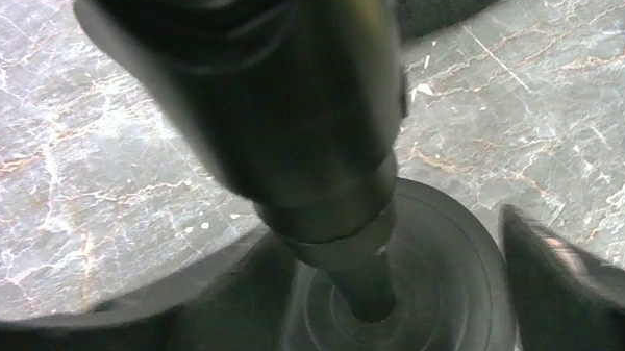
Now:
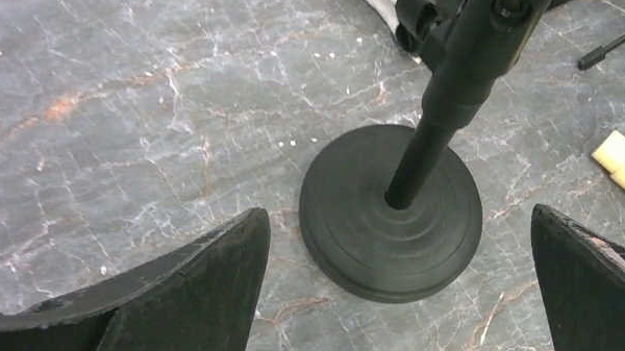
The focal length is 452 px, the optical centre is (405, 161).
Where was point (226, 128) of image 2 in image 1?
[116, 218]
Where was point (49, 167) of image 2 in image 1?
out of view
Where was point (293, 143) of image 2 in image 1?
[205, 225]
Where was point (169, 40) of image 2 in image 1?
[49, 103]
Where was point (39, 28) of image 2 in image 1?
out of view
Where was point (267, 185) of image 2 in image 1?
hidden
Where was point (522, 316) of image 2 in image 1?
out of view
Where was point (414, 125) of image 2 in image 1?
hidden
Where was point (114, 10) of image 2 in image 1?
out of view
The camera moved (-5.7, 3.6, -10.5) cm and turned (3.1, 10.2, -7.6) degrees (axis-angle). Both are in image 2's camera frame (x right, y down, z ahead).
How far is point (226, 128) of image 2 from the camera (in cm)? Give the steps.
In image 1: (116, 218)
Lens distortion: small
Corrected for the turn = (116, 218) rotated by (-3.1, -10.2, 7.6) degrees = (-24, 203)
Disparity in x = -24 − 226 = -250 px
Pixels from centre = -24 − 405 = -429 px
Depth = (focal length × move right − pixels from centre × move ahead) ÷ disparity = (452 × (-5.7) − (-429) × (-10.5)) ÷ (-250) = (-2576.4 − 4504.5) ÷ (-250) = -7080.9 ÷ (-250) = 28.3 cm
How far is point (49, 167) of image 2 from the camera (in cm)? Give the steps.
In image 1: out of view, so can't triangulate
Depth by eye ≈ 24.6 cm
